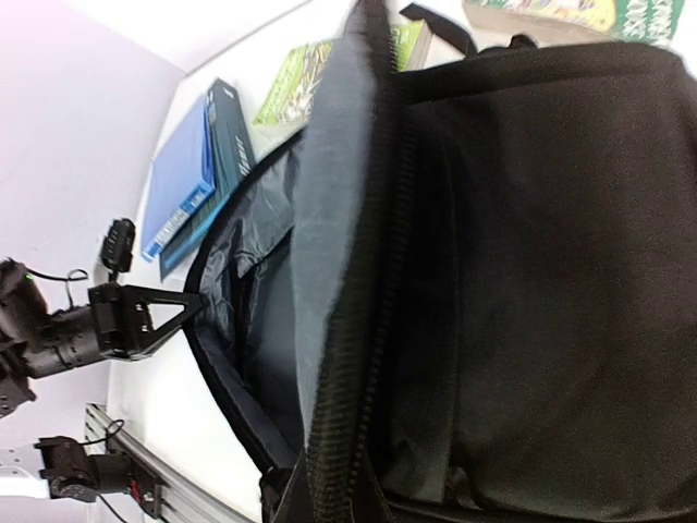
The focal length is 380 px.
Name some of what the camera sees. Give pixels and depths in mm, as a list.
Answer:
- bag [263, 328]: 340 mm

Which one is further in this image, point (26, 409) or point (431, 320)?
point (26, 409)

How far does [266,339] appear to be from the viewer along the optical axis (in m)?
0.34

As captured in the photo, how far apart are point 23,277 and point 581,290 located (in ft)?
1.36

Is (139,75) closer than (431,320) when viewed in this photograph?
No

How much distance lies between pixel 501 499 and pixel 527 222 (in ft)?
0.51

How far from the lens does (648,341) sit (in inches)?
5.33

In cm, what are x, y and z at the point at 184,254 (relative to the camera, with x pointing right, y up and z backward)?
(-18.7, 0.9, -42.4)

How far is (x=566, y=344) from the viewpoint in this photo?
0.538ft

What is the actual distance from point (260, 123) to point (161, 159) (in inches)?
9.36

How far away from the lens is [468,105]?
0.21m

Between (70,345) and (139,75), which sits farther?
(139,75)

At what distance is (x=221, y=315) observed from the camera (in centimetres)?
35.0

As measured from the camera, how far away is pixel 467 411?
0.625ft

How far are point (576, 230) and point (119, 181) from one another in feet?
2.46

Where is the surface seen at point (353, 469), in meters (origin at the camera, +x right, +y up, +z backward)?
(0.003, -0.045, -0.073)

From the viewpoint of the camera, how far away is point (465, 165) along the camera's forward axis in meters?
0.21

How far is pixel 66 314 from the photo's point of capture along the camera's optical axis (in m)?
0.30
